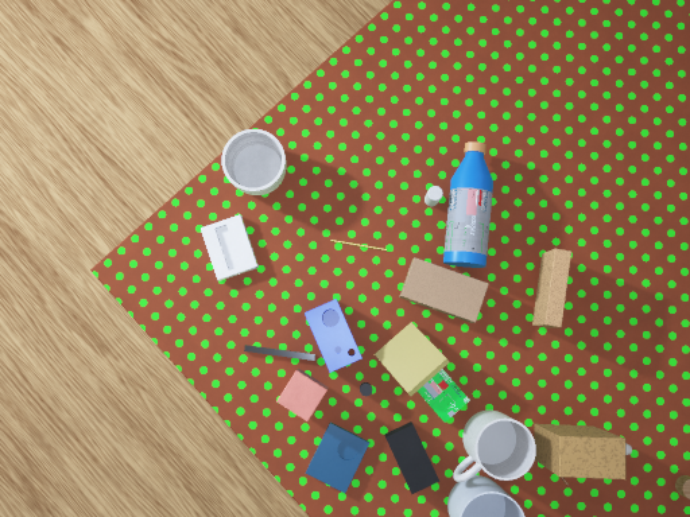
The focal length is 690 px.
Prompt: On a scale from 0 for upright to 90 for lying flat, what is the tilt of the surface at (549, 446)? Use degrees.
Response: 0 deg

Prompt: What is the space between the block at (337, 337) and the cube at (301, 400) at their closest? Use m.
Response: 0.020 m

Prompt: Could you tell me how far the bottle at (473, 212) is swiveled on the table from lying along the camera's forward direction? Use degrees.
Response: 9 deg

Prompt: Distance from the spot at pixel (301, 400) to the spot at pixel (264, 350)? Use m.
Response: 0.095 m

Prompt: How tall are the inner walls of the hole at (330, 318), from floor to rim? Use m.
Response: 0.023 m

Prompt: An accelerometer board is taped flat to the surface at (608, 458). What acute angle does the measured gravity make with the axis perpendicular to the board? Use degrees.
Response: 0 deg

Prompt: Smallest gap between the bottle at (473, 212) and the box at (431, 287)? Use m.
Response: 0.008 m

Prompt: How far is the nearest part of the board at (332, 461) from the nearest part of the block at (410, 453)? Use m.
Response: 0.023 m

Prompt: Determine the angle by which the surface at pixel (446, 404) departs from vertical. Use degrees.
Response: 90 deg

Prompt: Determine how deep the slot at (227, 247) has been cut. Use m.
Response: 0.006 m

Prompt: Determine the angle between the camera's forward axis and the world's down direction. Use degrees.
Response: 6 deg

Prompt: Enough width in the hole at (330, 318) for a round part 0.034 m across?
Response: no

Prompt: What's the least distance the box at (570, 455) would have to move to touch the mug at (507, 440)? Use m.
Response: 0.023 m

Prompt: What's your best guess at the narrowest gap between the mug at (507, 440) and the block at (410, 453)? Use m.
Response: 0.021 m

